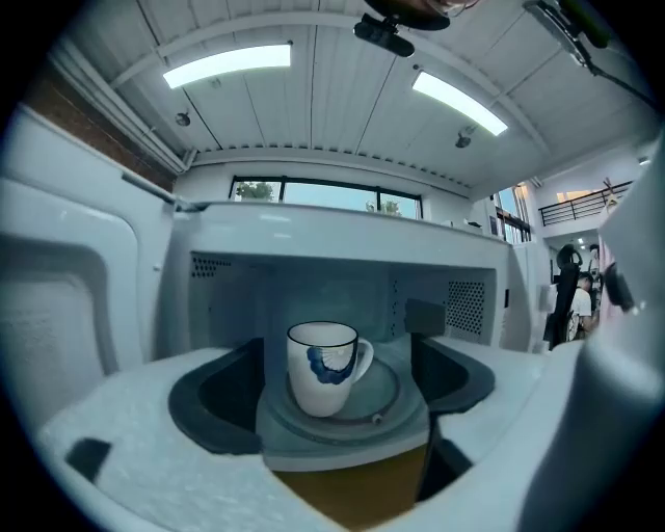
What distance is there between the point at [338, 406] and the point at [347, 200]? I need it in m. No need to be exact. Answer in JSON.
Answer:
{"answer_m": 2.7}
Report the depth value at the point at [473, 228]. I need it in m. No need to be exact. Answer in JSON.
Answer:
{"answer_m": 2.1}
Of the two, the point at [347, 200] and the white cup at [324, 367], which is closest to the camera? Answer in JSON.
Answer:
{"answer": "white cup at [324, 367]"}
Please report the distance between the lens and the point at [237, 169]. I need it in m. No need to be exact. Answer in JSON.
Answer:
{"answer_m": 2.1}
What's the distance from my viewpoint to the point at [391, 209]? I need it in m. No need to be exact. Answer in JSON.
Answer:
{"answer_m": 2.6}
